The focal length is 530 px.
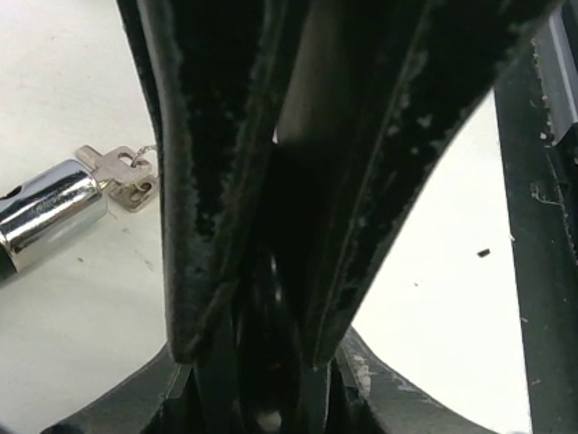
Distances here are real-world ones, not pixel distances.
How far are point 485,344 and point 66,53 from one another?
23.6cm

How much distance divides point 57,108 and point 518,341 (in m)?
0.22

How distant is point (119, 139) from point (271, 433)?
176mm

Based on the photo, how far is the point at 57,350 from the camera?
0.562 feet

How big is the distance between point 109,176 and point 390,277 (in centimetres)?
11.6

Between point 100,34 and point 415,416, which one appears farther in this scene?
point 100,34

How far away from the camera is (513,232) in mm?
269

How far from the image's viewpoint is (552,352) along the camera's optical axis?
22.7 cm

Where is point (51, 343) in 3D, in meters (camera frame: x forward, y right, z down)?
(0.172, -0.079, 0.042)

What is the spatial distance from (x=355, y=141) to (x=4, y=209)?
16.1 cm

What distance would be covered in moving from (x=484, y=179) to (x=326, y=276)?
224 mm

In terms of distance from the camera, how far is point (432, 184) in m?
0.25

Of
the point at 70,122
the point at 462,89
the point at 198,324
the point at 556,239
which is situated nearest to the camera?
the point at 462,89

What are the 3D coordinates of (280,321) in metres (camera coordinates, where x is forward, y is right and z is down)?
(0.074, -0.001, 0.015)

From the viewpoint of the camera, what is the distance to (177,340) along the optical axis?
74 mm

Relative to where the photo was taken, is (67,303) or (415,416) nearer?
(415,416)

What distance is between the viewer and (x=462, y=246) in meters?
0.23

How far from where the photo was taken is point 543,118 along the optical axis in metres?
0.34

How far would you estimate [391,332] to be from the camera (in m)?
0.20

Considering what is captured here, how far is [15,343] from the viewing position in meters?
0.17

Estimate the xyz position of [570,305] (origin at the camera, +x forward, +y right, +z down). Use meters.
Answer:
(0.246, 0.131, 0.041)

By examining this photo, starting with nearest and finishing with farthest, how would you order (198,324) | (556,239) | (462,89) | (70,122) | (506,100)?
(462,89) → (198,324) → (70,122) → (556,239) → (506,100)

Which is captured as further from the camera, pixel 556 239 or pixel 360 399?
pixel 556 239
